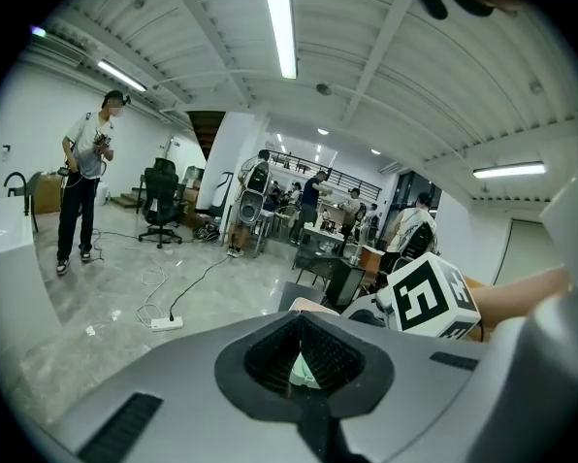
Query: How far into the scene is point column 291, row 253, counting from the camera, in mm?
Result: 2779
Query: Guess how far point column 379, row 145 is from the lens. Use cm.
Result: 219.3
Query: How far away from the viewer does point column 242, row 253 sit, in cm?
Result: 238.3
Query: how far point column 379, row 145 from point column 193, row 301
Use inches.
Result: 137.2
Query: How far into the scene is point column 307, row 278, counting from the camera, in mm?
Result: 2254
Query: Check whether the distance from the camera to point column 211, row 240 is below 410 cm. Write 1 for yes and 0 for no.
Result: 1
